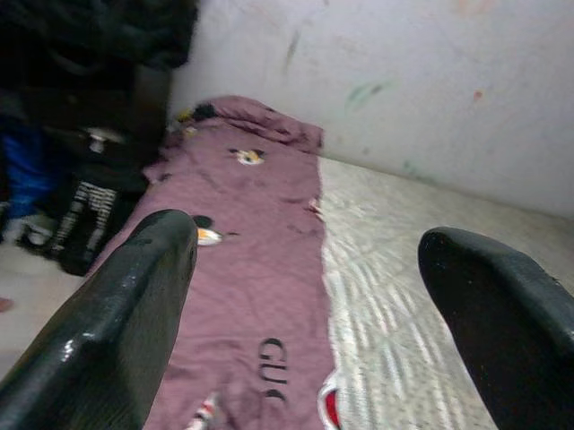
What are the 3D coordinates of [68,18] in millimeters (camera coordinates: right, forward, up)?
(-525, 871, 470)

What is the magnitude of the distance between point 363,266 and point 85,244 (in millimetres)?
825

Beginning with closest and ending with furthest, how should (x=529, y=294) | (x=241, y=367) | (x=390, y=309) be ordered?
(x=529, y=294), (x=241, y=367), (x=390, y=309)

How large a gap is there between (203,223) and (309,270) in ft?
0.865

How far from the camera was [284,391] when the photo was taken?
0.509m

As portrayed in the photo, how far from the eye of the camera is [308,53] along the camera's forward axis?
132.9cm

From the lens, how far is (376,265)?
0.900 metres

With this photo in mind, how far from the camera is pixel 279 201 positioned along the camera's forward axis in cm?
100.2

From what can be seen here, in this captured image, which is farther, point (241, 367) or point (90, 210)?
point (90, 210)

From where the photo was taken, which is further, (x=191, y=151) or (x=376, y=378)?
(x=191, y=151)

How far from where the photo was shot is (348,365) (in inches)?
24.20

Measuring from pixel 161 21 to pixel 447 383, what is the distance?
3.371 ft

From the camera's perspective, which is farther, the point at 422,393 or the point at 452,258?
the point at 422,393

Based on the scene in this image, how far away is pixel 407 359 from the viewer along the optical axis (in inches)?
26.07

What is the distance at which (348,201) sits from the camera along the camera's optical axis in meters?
1.189

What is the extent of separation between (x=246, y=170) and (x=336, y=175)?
39.9 cm

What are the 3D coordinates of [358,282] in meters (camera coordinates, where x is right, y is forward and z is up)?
(0.157, 0.821, -0.153)

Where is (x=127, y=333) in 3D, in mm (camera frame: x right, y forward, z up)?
(-27, 60, -20)

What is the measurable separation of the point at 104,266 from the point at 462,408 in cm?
69.7

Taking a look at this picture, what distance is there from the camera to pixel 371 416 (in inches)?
21.42

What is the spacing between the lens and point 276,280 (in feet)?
2.340

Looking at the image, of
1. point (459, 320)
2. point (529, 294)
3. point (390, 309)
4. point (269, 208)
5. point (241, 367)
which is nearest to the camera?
point (529, 294)

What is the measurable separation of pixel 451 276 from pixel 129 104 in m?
1.113
